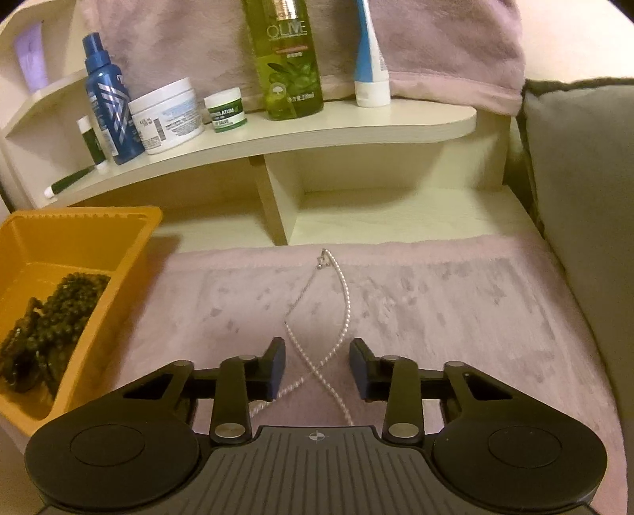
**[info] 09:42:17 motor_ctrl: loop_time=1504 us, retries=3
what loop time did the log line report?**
the log reported a loop time of 1504 us.

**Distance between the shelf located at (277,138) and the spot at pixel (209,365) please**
6.1 inches.

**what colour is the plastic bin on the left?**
orange-yellow

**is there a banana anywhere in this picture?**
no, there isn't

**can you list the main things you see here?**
a necklace, bottles, jars, tubes, a plastic bin with something dark in it, shelves, pinkish cloth, a grey cushion and a black gripper

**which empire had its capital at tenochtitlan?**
the aztec empire

